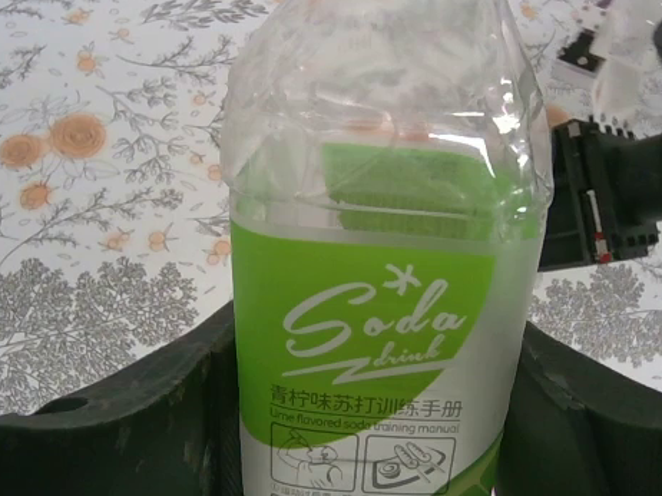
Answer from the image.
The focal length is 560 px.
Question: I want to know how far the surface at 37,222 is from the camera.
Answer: ~0.415m

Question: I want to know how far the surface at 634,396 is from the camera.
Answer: ~0.074m

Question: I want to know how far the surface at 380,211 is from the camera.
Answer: ~0.082m

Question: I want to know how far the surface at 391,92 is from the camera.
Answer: ~0.082m

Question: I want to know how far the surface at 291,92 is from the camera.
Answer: ~0.086m

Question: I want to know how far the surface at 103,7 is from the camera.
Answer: ~0.481m

